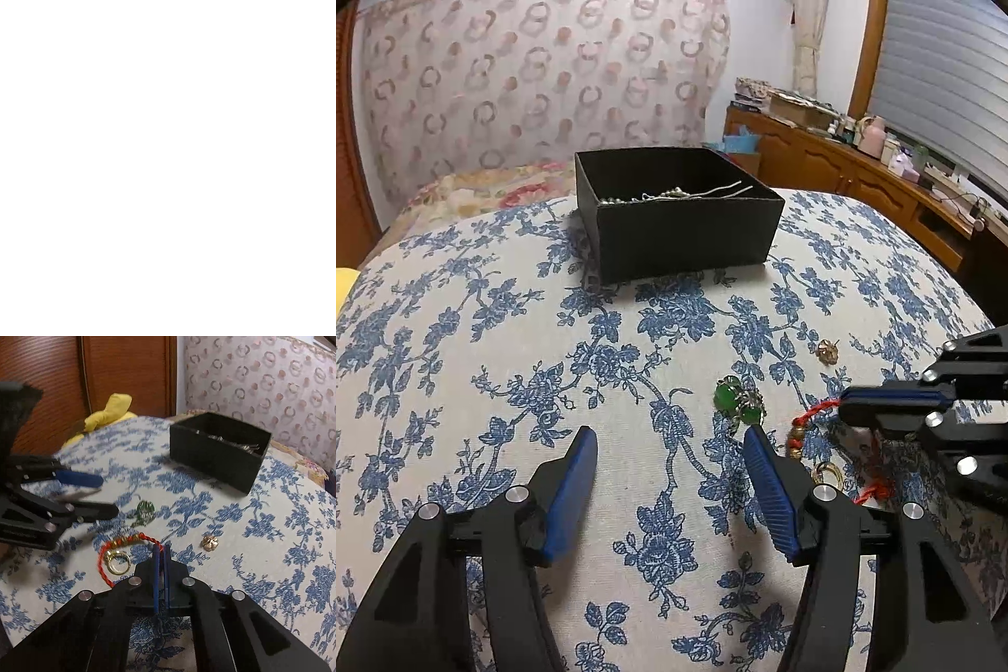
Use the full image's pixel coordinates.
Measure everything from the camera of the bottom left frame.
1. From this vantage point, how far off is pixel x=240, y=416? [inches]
65.3
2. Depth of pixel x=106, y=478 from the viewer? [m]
0.211
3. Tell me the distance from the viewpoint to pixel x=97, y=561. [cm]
12.9
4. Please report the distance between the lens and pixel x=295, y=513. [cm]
16.7
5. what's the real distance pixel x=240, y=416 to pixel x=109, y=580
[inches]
85.6
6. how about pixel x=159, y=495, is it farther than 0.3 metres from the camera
No
